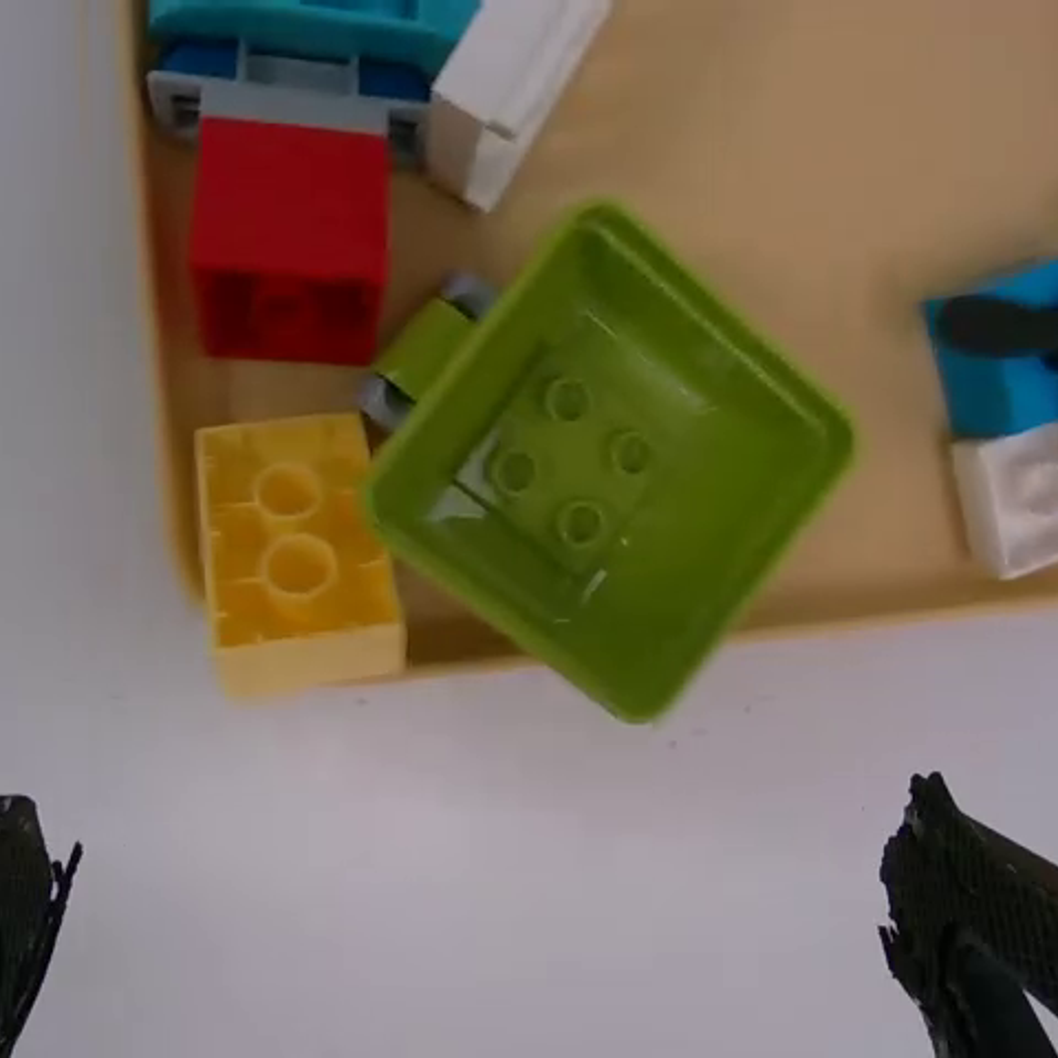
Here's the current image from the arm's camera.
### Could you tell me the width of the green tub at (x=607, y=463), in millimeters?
63 millimeters

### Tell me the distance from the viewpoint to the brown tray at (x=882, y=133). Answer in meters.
0.190 meters

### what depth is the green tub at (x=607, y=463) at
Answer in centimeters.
16.5 centimeters

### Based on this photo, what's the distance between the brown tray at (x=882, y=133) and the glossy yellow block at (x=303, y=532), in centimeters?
15.5 centimeters

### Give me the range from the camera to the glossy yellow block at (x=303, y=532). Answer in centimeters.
15.3 centimeters

